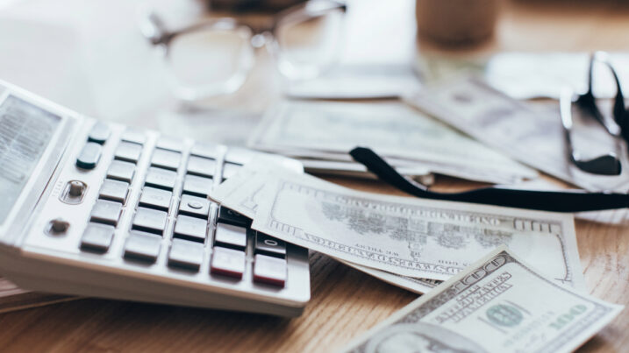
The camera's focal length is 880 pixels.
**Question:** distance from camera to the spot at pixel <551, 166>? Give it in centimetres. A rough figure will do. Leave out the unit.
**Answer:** 42

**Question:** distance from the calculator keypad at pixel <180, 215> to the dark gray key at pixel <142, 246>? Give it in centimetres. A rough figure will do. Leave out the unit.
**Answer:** 3

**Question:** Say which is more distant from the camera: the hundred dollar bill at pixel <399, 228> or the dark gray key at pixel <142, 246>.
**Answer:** hundred dollar bill

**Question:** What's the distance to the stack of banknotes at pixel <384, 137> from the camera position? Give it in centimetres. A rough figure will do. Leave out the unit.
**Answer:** 45

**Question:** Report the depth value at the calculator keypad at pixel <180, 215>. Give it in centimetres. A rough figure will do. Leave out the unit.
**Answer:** 34

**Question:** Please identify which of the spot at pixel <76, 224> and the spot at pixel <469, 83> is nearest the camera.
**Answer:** spot at pixel <76, 224>

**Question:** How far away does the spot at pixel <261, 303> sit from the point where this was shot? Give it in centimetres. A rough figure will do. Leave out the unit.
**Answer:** 32

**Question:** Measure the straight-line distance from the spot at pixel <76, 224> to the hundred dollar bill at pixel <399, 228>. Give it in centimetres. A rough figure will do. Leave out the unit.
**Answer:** 13

